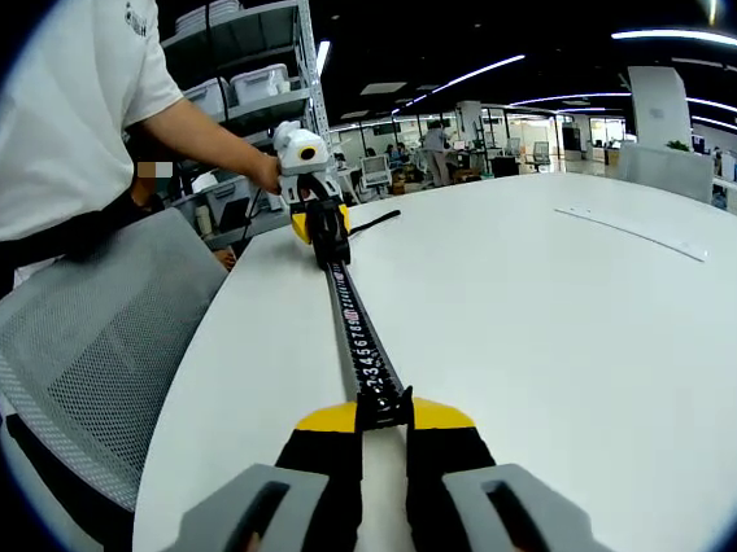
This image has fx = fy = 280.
**Estimate how far from the lens the spot at pixel (235, 78) is.**
99.5cm

**Ranking the spot at pixel (567, 364) and the spot at pixel (563, 127) by distance from the camera, which comes out farther?**
The spot at pixel (563, 127)

**Tell me which of the spot at pixel (565, 184) and the spot at pixel (475, 172) sits nearer to the lens.**
The spot at pixel (565, 184)

**Give the depth of the spot at pixel (480, 70) relative to the camera.**
372.4cm

**Report the depth value at the spot at pixel (515, 393).**
12.5cm

**How far apart, point to point, are the spot at pixel (515, 393) and the spot at pixel (475, 172)?**
498.1cm

**How far is the spot at pixel (563, 127) located from the spot at pixel (567, 364)?**
701.6cm

